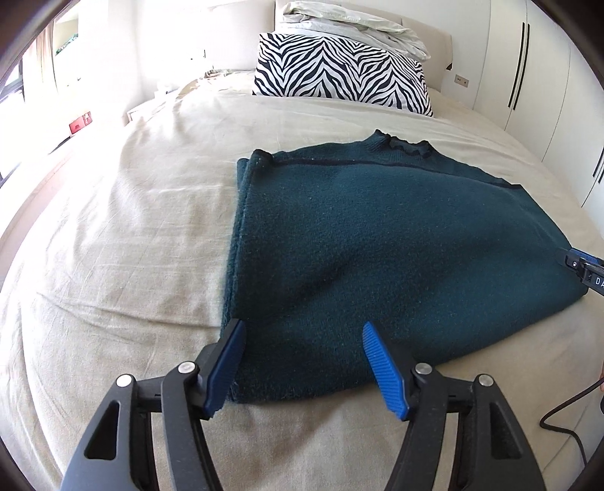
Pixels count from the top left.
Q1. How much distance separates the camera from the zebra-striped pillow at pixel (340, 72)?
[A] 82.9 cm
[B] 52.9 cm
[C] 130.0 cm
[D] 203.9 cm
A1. [B]

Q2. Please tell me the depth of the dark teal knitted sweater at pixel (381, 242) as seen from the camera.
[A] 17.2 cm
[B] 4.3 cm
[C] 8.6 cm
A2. [A]

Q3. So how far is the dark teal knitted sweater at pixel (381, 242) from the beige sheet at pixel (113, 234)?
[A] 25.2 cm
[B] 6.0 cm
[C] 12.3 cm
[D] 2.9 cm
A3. [A]

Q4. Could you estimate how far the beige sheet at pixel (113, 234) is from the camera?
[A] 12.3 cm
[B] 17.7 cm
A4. [B]

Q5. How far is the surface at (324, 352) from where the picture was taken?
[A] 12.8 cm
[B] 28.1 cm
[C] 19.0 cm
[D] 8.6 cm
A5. [A]

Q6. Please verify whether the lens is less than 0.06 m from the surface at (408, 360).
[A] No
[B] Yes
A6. [A]

